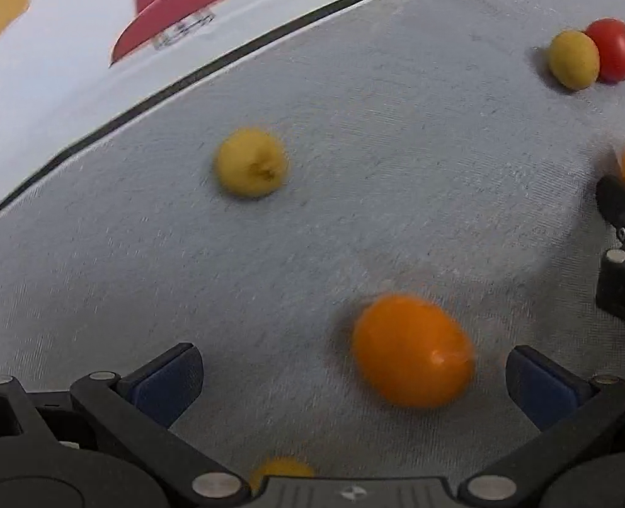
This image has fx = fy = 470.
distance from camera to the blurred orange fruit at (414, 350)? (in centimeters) 13.3 centimetres
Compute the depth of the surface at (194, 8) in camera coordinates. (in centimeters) 21.4 centimetres
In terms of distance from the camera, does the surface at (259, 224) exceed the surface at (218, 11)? No
